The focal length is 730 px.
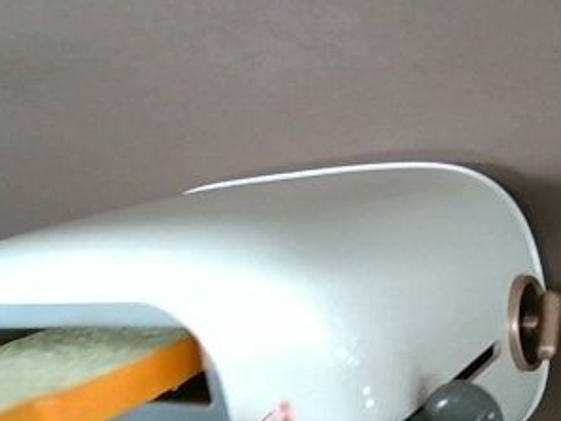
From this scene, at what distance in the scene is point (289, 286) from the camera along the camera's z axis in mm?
206

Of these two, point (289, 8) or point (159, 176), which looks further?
point (159, 176)

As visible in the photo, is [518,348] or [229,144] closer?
[518,348]

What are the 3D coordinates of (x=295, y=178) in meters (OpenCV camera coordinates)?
(0.008, -0.015, 0.362)

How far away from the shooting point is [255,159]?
404mm

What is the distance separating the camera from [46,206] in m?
0.519

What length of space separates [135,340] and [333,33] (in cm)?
18.1

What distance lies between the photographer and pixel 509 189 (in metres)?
0.318

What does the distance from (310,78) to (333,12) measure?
0.112 ft

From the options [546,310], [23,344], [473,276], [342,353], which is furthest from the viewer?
[23,344]

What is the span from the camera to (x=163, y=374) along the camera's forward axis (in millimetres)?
240

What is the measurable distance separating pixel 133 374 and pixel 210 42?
225 mm

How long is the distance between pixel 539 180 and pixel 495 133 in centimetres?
2.9

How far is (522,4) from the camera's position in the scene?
30.1 centimetres

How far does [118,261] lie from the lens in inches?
9.55

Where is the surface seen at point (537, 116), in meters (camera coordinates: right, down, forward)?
(0.110, -0.041, 0.304)

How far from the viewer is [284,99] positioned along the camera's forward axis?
38.5cm

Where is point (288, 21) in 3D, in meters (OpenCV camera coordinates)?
(0.005, -0.094, 0.376)

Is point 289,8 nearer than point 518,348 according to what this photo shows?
No

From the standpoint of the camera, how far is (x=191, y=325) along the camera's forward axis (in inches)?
8.71

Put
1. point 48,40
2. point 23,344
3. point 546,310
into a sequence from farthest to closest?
point 48,40, point 23,344, point 546,310

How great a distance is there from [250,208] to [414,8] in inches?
5.23

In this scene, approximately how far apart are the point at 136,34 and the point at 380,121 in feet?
0.540
